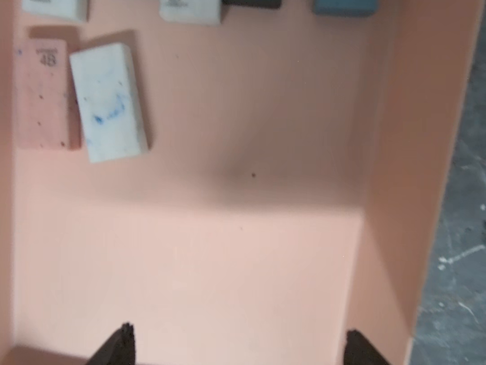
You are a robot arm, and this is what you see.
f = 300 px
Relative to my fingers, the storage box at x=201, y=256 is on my left.
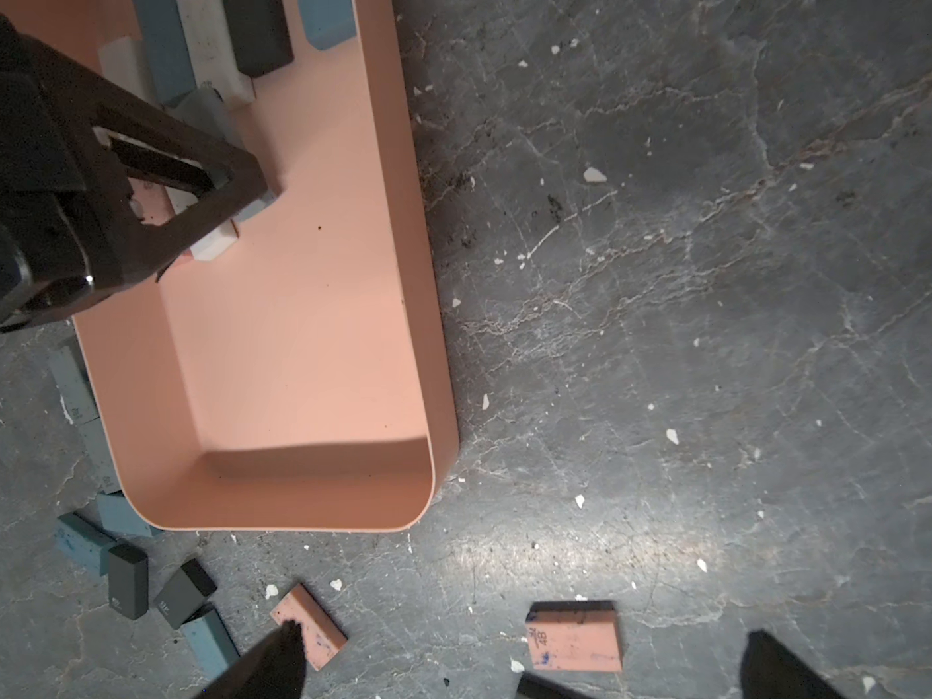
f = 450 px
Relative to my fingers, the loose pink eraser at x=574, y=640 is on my right.
